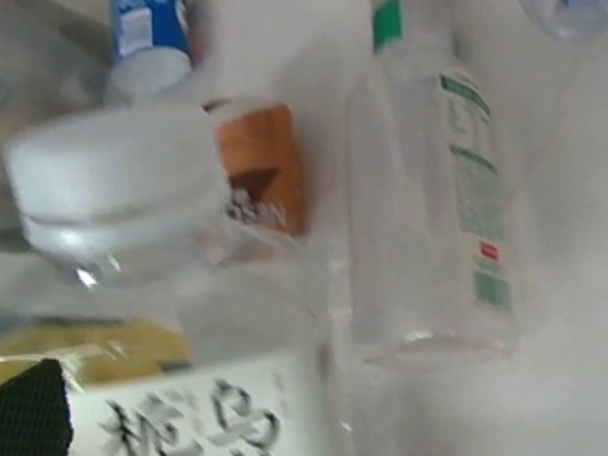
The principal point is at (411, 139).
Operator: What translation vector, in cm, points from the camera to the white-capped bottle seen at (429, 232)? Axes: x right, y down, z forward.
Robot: 0.7, 3.8, 29.6
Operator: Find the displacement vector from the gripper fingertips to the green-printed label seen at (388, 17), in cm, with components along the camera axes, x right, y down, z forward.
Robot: -1.3, -9.4, 26.8
